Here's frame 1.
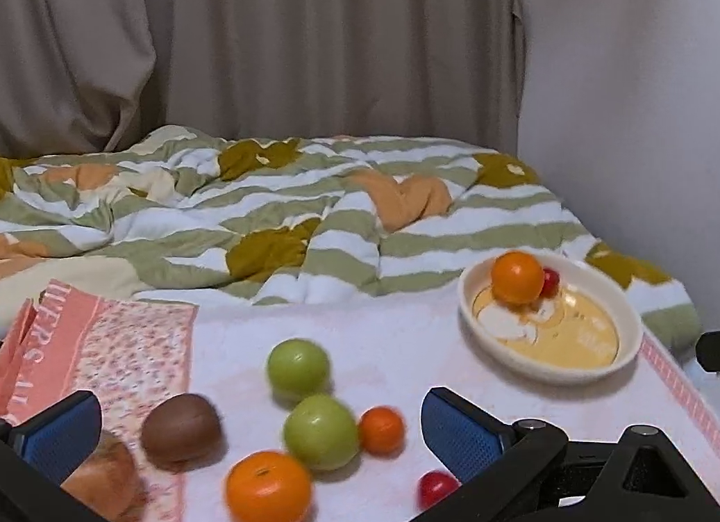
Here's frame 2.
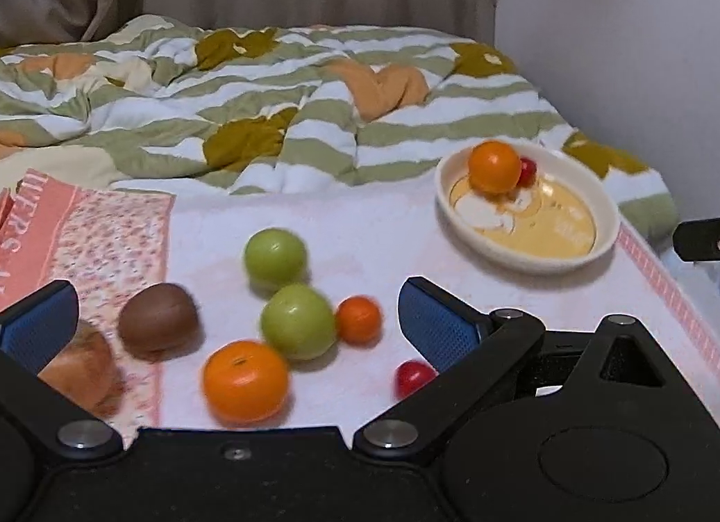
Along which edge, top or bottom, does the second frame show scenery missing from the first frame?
bottom
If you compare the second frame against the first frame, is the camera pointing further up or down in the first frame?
up
